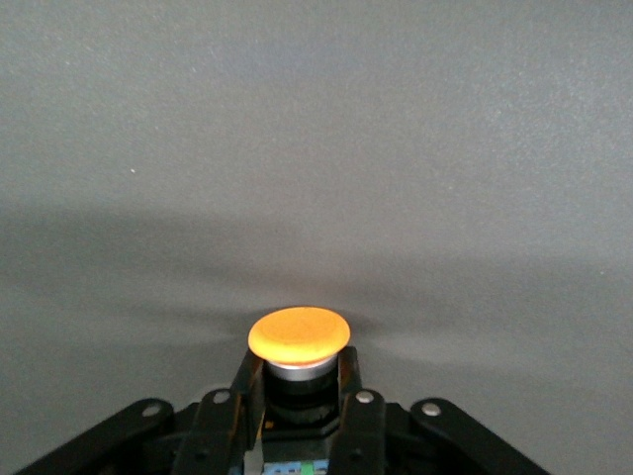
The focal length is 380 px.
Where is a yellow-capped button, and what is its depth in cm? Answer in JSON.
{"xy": [298, 335], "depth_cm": 14.6}
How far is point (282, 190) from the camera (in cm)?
15.9
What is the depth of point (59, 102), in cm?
15.2
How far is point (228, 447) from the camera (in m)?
0.089
